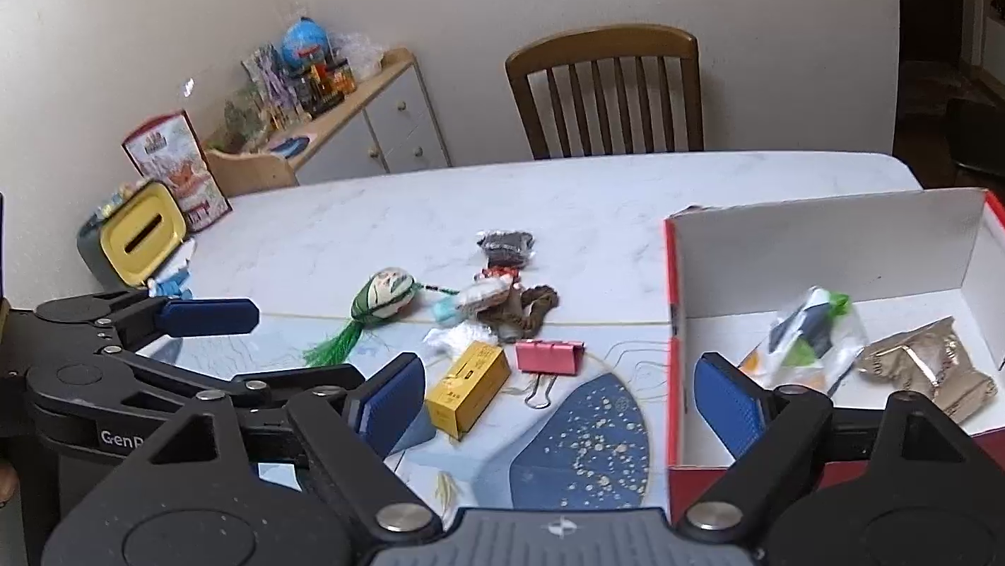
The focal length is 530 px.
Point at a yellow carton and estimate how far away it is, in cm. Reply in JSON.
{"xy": [471, 386], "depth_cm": 39.8}
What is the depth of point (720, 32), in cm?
117.9
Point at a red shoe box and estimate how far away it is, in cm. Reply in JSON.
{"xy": [835, 230], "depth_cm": 37.3}
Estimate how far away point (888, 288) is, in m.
0.39
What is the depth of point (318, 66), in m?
1.22
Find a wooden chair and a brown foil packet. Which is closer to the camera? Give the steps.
Wooden chair: pixel (608, 89), depth ≈ 125.3 cm
Brown foil packet: pixel (926, 365), depth ≈ 29.5 cm
Compare the depths: 29.5 < 125.3
Closer to the camera: brown foil packet
